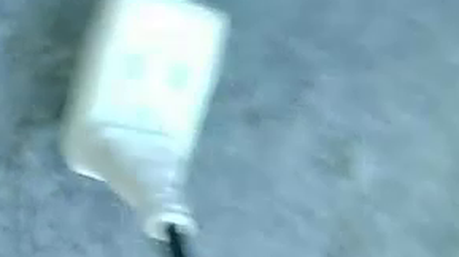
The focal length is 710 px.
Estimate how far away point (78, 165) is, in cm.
20.1
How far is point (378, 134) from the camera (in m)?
0.220
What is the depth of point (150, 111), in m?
0.194
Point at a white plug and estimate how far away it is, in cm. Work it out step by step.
Location: (145, 76)
Opposite edges: (72, 85), (207, 107)
Span in the image = sqrt((207 - 72)**2 + (107 - 85)**2) = 137 px
Physical span ~ 3.7 cm
Depth = focal length * physical span / span in the image = 710 * 3.7 / 137 = 19.2 cm
